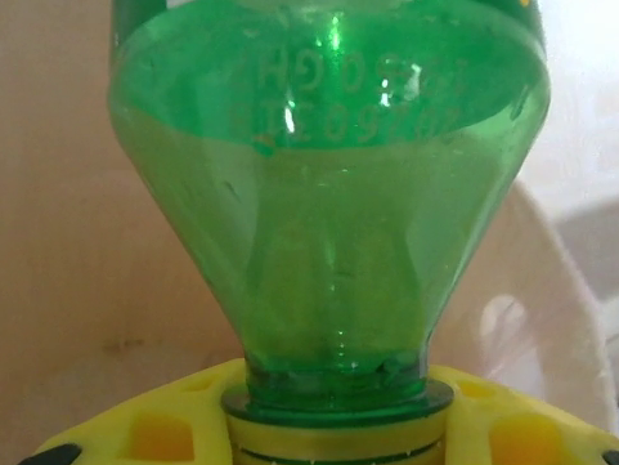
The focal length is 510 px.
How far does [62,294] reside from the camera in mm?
305

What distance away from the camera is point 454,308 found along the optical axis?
0.22 m

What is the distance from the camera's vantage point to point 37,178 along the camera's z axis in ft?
0.79

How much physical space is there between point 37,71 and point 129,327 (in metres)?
0.22

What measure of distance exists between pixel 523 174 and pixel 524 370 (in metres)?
0.22

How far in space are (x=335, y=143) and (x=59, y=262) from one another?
0.27m

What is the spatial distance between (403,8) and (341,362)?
4.6cm

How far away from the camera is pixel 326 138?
63 mm

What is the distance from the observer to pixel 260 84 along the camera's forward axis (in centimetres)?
6.3

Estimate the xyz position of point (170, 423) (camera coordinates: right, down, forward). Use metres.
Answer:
(-0.019, 0.026, 0.071)

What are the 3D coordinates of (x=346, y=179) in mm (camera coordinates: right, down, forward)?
(5, -7, 63)

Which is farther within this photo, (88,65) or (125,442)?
(88,65)

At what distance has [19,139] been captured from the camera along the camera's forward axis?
221 millimetres

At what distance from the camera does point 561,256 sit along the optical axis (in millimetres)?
180

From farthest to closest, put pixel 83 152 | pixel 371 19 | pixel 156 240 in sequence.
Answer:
pixel 156 240 → pixel 83 152 → pixel 371 19

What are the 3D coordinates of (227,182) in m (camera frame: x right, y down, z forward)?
(-0.011, -0.007, 0.067)

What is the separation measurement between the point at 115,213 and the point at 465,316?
193 millimetres

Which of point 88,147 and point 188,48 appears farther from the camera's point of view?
point 88,147

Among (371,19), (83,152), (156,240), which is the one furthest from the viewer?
(156,240)

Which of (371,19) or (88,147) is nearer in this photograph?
(371,19)

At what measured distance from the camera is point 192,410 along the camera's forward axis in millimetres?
74

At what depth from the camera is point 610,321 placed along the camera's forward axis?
45.8 centimetres

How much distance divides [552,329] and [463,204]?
0.13 metres
